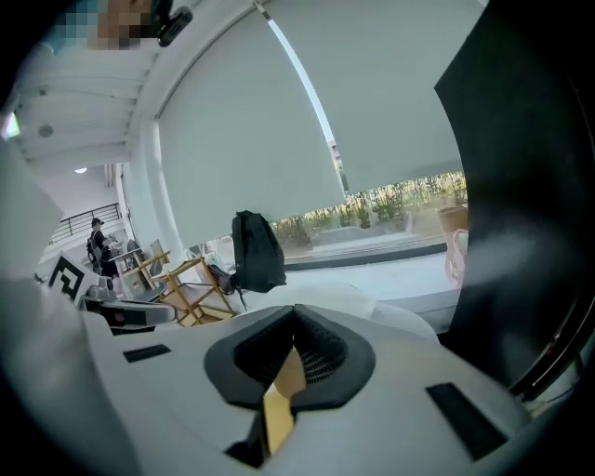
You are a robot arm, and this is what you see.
Seen from the camera, point (186, 202) lies at a depth of 1132 mm.
Seen from the camera, point (297, 298) lies at a depth of 505 mm.
The distance between the lens and point (253, 132) is 714 mm.
